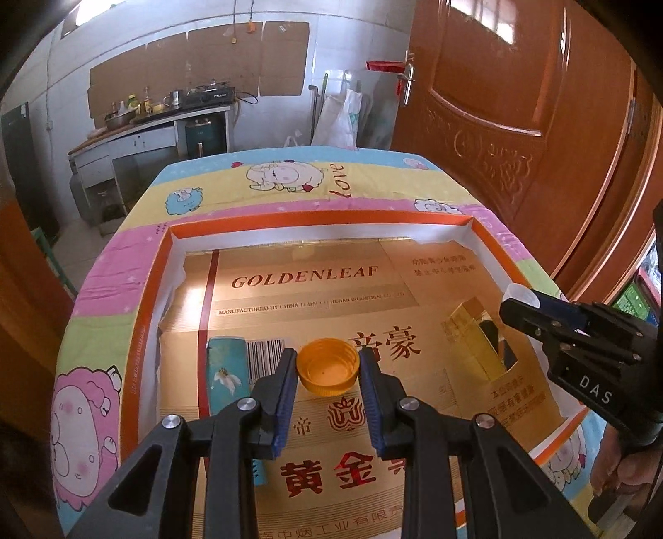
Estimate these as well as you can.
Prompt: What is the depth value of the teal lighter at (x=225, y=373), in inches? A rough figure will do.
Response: 5 in

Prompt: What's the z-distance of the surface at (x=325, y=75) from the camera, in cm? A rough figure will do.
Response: 146 cm

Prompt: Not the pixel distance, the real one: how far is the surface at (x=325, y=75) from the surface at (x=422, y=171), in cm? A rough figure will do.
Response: 179 cm

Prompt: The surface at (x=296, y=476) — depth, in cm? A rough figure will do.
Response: 10 cm

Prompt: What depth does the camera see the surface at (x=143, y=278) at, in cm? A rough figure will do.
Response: 18 cm

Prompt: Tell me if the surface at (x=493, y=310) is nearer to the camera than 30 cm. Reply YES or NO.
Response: YES

